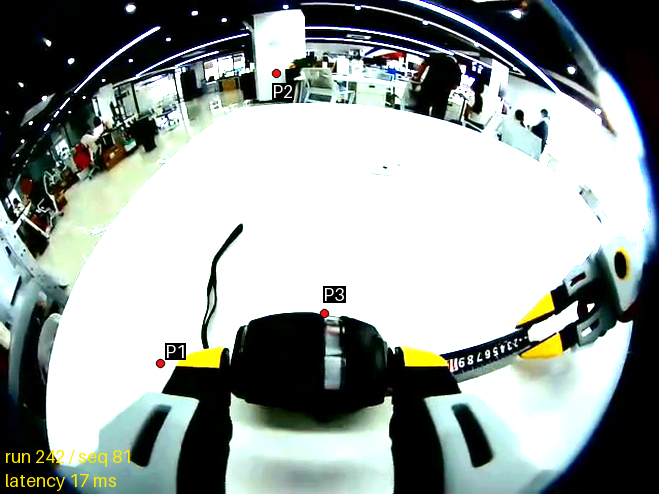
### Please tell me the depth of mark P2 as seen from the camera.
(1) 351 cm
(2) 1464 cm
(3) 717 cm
(1)

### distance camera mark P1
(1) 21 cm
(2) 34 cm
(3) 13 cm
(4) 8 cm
(3)

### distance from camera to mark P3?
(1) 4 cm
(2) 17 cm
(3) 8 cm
(2)

